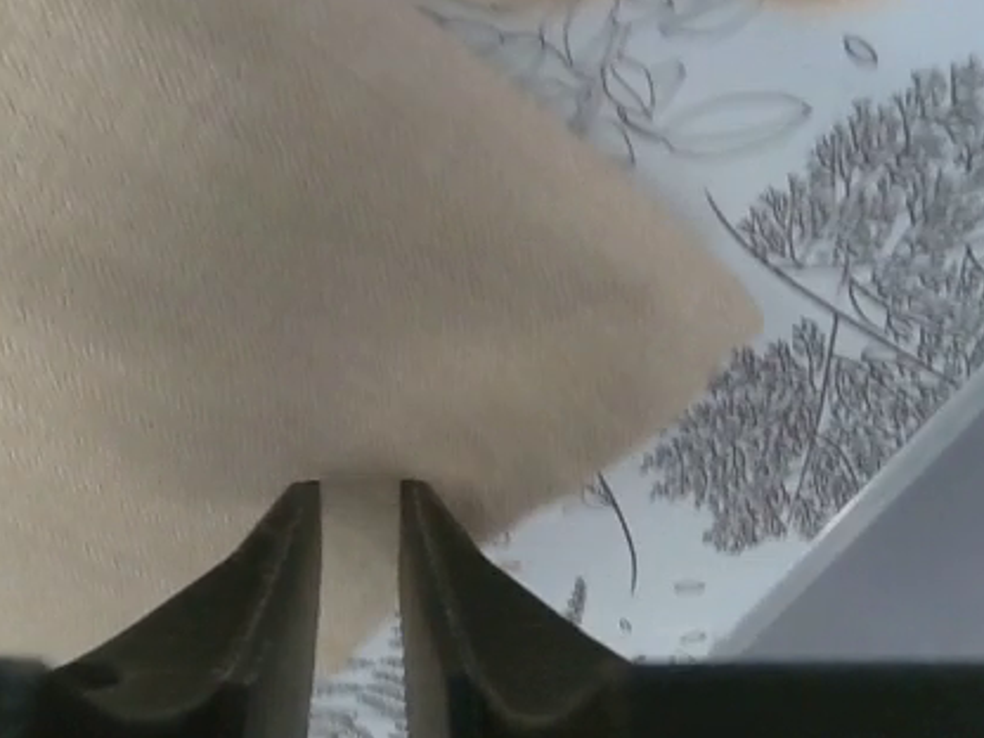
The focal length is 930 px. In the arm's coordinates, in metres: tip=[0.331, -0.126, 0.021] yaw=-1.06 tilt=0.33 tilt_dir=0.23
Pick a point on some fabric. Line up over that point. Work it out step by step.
Fabric: at (60, 216)
Where the gripper would land: (353, 461)
Error right in the picture ≈ -0.041 m
Error up in the picture ≈ 0.046 m
Picture right, in the arm's axes = (cos(yaw), sin(yaw)) = (cos(-1.06), sin(-1.06)) = (0.489, -0.872)
Picture up, in the arm's axes = (-sin(yaw), cos(yaw)) = (0.872, 0.489)
Move = error right × picture right + error up × picture up = -0.041 × (0.489, -0.872) + 0.046 × (0.872, 0.489) = (0.020, 0.058) m
Goal = tip + move = (0.331, -0.126) + (0.020, 0.058) = (0.351, -0.068) m
Length of the move = √(0.020² + 0.058²) = 0.061 m
Already lined up (within 0.02 m)? 0.061 ≥ 0.02, so no
